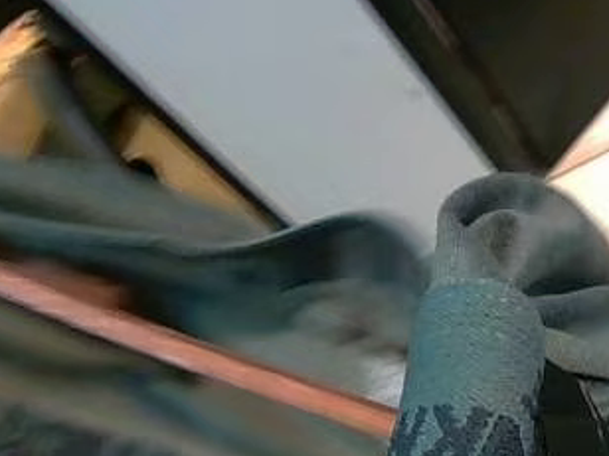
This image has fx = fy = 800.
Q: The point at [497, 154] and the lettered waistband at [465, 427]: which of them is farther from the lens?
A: The point at [497, 154].
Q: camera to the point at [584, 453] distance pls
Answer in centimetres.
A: About 7.5 cm.
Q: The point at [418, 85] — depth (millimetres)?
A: About 1079 mm.
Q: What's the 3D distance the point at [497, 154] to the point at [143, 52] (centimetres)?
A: About 49.8 cm.
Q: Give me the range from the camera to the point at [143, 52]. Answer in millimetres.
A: About 1082 mm.
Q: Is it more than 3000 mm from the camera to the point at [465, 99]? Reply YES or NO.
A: NO.
